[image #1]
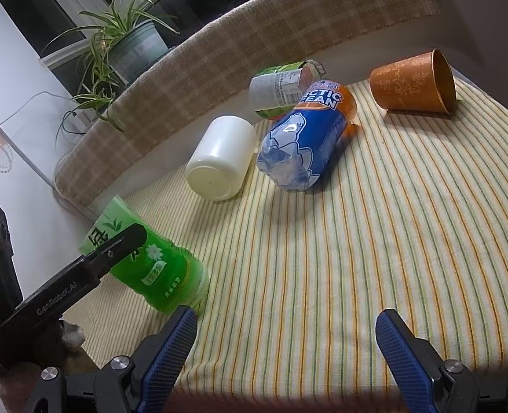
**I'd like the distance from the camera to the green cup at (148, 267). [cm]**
20.9

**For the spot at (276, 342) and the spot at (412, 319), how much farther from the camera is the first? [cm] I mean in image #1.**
4.2

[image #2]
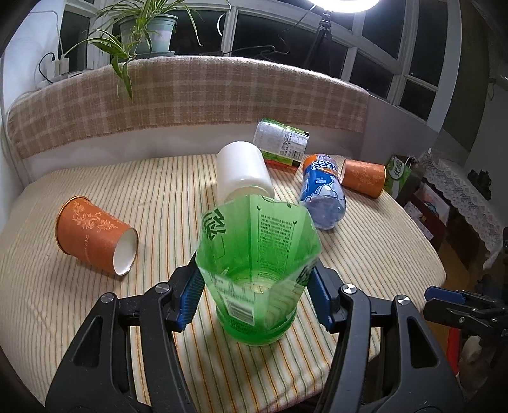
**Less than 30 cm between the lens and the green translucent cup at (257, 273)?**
yep

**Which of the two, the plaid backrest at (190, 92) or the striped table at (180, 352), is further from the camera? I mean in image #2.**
plaid backrest

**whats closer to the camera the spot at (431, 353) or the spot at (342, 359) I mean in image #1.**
spot at (431, 353)

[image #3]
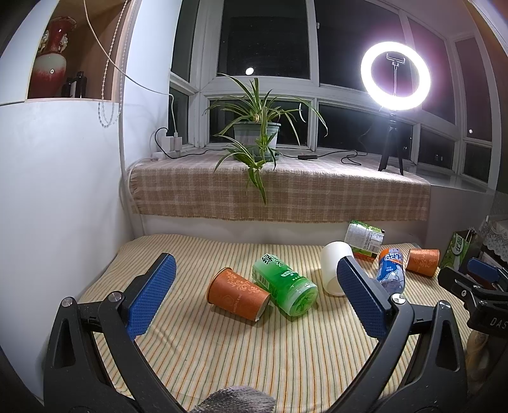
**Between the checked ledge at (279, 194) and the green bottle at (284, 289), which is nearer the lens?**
green bottle

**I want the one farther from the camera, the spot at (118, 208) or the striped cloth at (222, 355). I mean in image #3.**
spot at (118, 208)

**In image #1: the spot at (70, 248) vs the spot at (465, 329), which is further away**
spot at (70, 248)

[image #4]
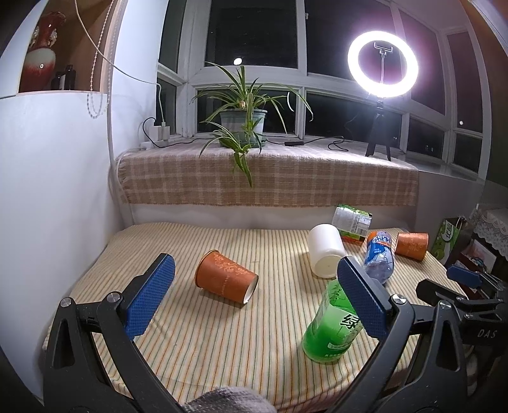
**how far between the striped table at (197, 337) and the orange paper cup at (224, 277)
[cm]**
10.5

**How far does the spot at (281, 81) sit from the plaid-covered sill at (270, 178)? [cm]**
89.6

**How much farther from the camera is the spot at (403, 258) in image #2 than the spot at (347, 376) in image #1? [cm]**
11.1

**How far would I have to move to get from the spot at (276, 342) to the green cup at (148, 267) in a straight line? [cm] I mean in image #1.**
11.8

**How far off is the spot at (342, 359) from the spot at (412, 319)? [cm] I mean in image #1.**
5.1

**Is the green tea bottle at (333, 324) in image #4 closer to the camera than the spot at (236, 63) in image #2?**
yep

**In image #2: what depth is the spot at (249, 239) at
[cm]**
12.8

